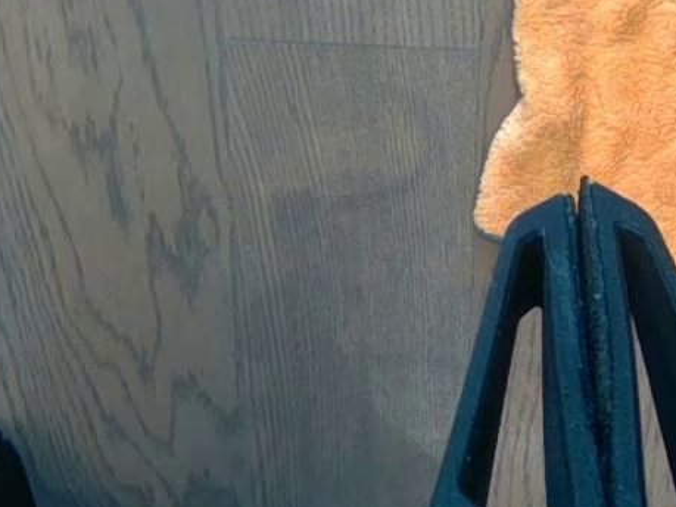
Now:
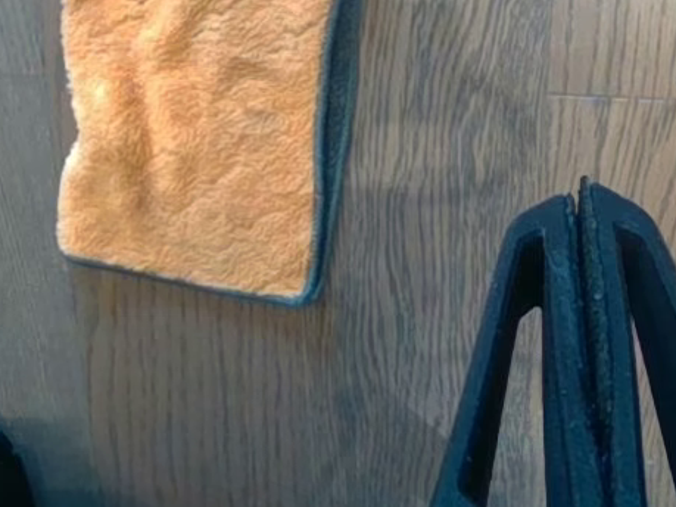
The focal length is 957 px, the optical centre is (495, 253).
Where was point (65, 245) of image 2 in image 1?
[486, 224]
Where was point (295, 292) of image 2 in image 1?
out of view
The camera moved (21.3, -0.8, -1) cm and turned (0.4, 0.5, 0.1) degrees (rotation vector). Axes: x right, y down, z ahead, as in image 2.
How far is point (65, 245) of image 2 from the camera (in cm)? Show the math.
In image 1: (486, 224)
Lens distortion: small
With the camera's turn undone = (486, 224) rotated by (-0.4, -0.5, -0.1) degrees = (478, 231)
Disparity in x = 478 − 65 = 413 px
Pixels from centre = 478 − 495 = -17 px
Depth = (focal length × move right − pixels from centre × move ahead) ÷ disparity = (957 × 21.3 − (-17) × (-1)) ÷ 413 = (20384.1 − 17) ÷ 413 = 20367.1 ÷ 413 = 49.3 cm
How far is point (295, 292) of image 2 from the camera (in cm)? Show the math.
In image 1: out of view, so can't triangulate
Depth by eye ≈ 50.0 cm
